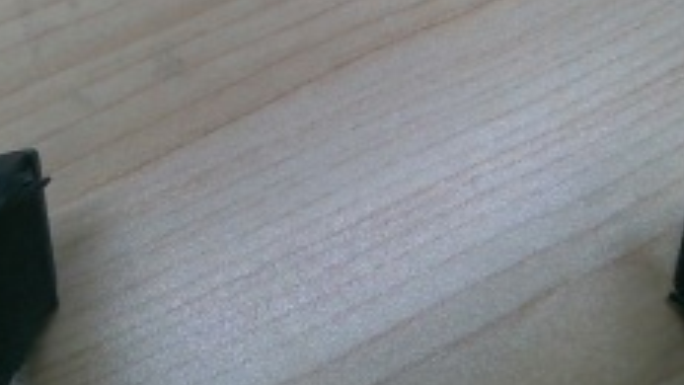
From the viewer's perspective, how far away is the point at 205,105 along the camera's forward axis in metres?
0.109

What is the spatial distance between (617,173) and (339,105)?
0.047 meters

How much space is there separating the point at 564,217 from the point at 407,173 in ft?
0.083

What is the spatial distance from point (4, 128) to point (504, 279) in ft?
0.281

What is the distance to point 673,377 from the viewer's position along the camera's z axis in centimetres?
9.7

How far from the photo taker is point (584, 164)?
10.8 cm

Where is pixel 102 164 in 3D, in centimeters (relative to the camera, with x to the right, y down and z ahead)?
(-4.0, -0.5, 10.4)

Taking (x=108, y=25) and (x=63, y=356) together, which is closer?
(x=63, y=356)

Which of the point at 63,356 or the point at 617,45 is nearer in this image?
the point at 63,356

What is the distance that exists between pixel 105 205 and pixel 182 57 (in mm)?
30

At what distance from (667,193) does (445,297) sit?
0.134ft

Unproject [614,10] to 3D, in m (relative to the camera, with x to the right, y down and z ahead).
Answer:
(0.050, -0.034, 0.120)

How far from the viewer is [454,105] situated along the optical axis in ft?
0.365

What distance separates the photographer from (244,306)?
0.097 metres

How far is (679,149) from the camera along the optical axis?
11.0cm

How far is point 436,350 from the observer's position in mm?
96

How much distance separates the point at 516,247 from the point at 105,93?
73 millimetres

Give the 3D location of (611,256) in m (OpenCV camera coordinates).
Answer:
(0.041, 0.010, 0.103)

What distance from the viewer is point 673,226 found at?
0.105 meters

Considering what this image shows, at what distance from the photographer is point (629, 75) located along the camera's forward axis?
11.5cm
